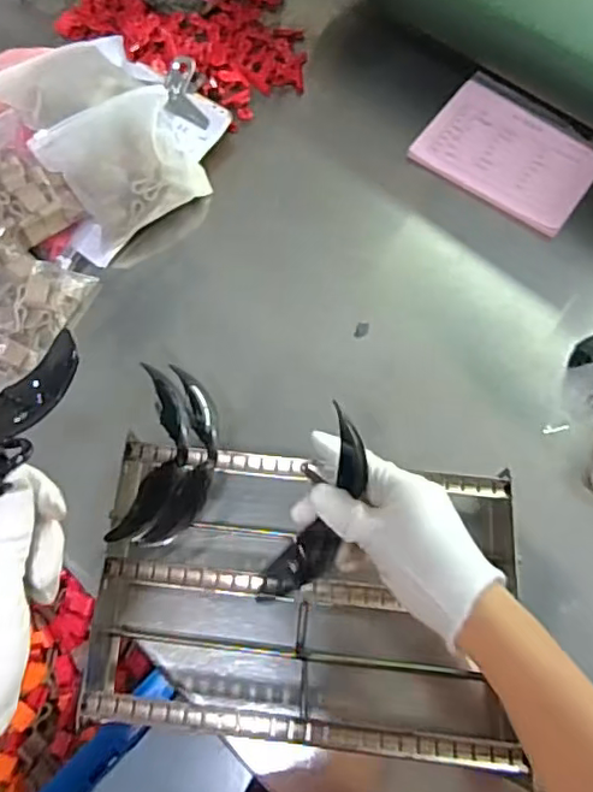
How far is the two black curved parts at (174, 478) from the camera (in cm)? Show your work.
Opposite edges: (186, 372), (150, 545)
Physical size ≈ 13.9 cm
Apparent size = √((186 − 150)² + (545 − 372)²) = 177 px
Focal length ≈ 670 px
Depth = focal length × physical size ÷ apparent size = 670 × 13.9 ÷ 177 = 52.6 cm
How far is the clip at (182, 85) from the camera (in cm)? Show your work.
Opposite edges: (182, 56), (200, 129)
Physical size ≈ 8.1 cm
Apparent size = √((200 − 182)² + (129 − 56)²) = 75 px
Depth = focal length × physical size ÷ apparent size = 670 × 8.1 ÷ 75 = 72.4 cm
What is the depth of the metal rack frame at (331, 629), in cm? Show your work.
Opposite edges: (98, 589), (516, 589)
Physical size ≈ 31.8 cm
Apparent size = 516 − 98 = 418 px
Depth = focal length × physical size ÷ apparent size = 670 × 31.8 ÷ 418 = 51.0 cm
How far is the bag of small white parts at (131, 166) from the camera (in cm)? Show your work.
Opposite edges: (33, 155), (166, 91)
Physical size ≈ 15.1 cm
Apparent size = √((166 − 33)² + (155 − 91)²) = 148 px
Depth = focal length × physical size ÷ apparent size = 670 × 15.1 ÷ 148 = 68.4 cm
